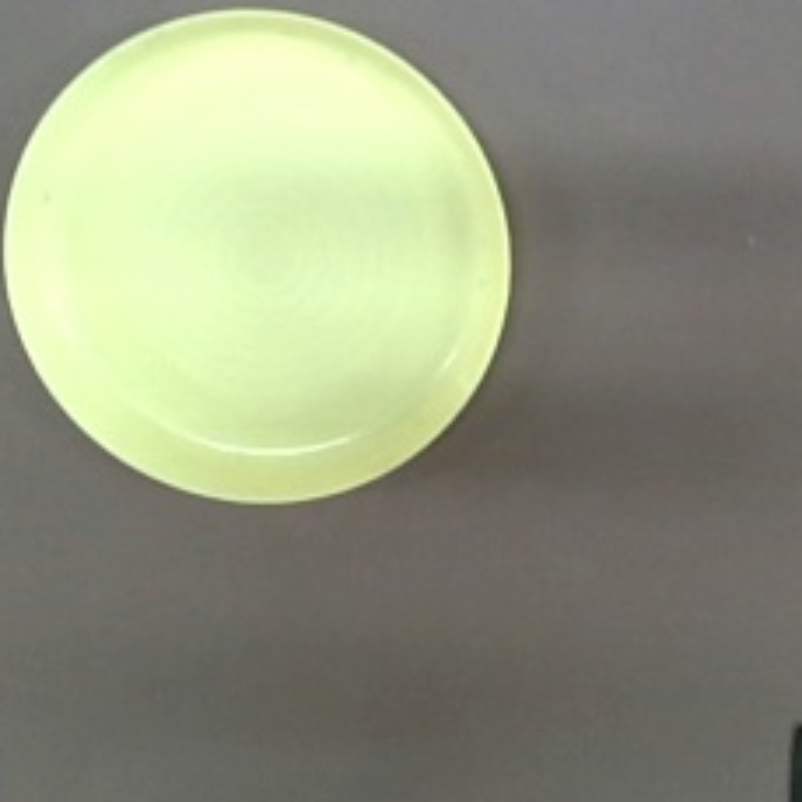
Edge to edge, the yellow plate spans 190mm.
The z-distance from the camera to the yellow plate is 513mm.
